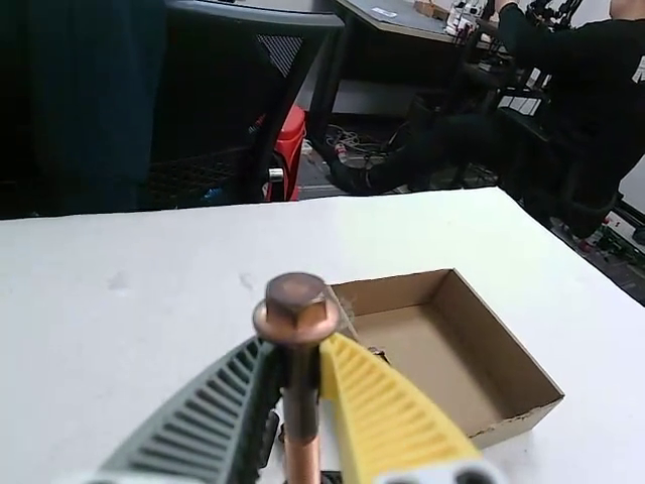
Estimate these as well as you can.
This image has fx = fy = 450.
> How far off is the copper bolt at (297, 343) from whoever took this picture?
It's roughly 113 mm from the lens.
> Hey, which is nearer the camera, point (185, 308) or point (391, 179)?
Should be point (185, 308).
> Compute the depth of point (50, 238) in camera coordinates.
That's 477 mm.
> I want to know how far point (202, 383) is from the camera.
About 98 mm from the camera.
